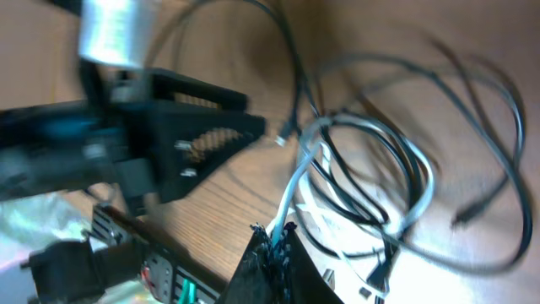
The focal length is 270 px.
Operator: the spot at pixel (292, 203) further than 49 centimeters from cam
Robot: no
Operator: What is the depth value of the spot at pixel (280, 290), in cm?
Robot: 6.9 centimeters
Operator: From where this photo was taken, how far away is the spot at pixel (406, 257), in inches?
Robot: 9.3 inches
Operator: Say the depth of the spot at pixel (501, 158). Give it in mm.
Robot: 196 millimeters
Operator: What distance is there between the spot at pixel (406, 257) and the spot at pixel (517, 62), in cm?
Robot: 17.1 centimeters
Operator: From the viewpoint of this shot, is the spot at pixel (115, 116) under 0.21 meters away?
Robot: yes
